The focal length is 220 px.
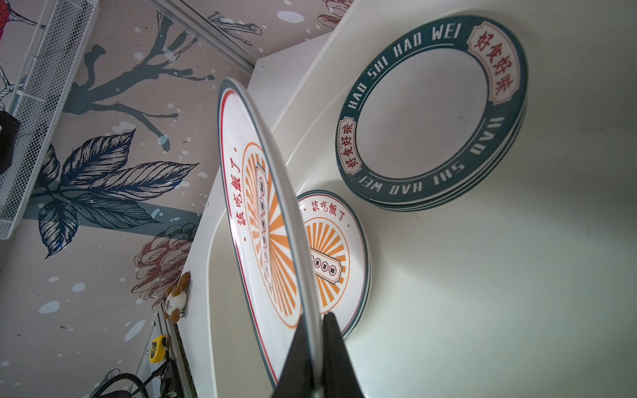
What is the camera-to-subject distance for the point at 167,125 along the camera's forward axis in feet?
1.98

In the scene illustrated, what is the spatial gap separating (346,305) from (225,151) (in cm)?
19.1

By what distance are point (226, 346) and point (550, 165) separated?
1.196 feet

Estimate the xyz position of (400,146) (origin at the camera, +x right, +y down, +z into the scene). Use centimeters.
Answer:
(8.7, -4.8, 23.5)

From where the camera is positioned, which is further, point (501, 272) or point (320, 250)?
point (320, 250)

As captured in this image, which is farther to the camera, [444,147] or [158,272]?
[158,272]

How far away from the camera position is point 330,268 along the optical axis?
0.27m

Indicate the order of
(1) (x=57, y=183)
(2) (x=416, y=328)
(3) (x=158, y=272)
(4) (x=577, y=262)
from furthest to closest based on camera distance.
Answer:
(3) (x=158, y=272), (1) (x=57, y=183), (2) (x=416, y=328), (4) (x=577, y=262)

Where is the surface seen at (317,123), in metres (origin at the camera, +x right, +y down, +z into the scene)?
(0.000, -0.092, 0.309)

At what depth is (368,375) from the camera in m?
0.22

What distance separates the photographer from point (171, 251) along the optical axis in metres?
0.68

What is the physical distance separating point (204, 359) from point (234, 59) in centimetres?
70.9

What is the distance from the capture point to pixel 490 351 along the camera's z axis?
16.1 cm

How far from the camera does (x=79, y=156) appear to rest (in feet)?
1.68

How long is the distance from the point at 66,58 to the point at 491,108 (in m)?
0.70

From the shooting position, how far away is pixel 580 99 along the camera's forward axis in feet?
0.53

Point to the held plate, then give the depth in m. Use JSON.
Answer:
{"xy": [262, 221], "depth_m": 0.164}

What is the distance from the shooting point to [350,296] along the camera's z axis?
242 mm
